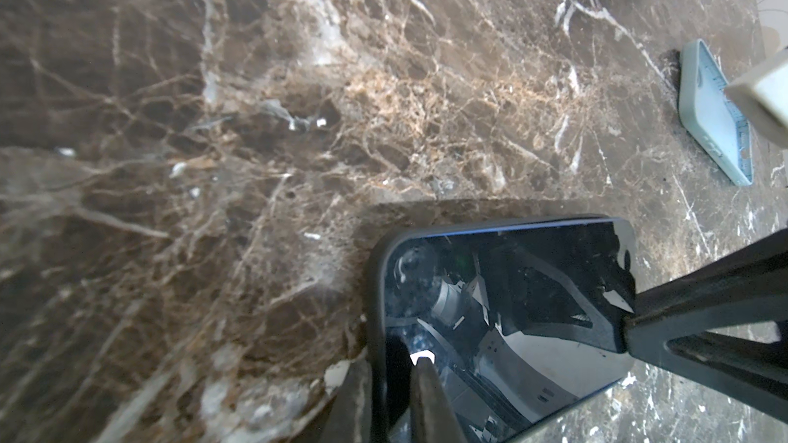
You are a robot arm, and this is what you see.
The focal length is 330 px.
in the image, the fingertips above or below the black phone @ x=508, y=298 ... below
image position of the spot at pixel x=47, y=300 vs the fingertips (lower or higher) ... higher
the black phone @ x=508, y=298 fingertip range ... 54 millimetres
